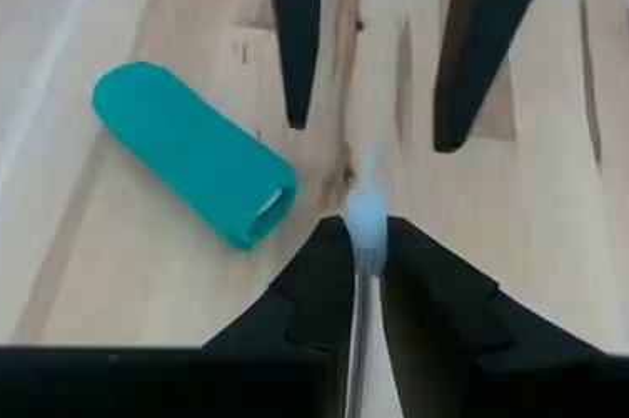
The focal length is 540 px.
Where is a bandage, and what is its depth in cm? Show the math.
Location: (192, 152)
Edges: (115, 69), (279, 223)
Apparent span = √((279 - 115)² + (223 - 69)²) = 225 px
True span ≈ 11.4 cm
Distance from the camera = focal length × true span / apparent span = 540 × 11.4 / 225 = 27.4 cm
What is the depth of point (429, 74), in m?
0.326
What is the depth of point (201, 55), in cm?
32.1
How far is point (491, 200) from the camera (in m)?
0.286
